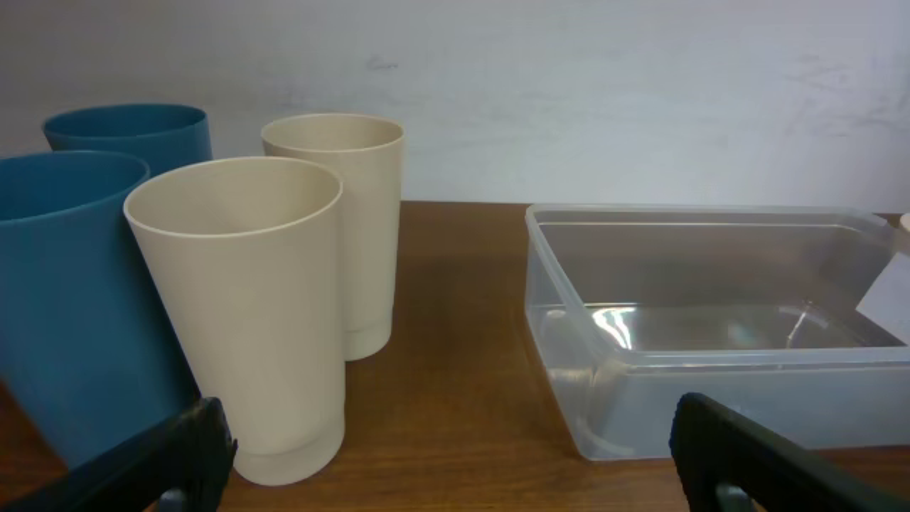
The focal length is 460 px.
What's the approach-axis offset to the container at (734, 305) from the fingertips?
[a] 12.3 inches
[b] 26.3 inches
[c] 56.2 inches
a
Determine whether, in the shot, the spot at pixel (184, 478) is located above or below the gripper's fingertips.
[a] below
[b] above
a
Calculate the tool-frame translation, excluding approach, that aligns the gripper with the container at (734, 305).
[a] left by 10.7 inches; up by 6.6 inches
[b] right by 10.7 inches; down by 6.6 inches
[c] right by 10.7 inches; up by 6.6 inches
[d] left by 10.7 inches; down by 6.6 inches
b
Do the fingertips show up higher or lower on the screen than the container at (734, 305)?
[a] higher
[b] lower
b
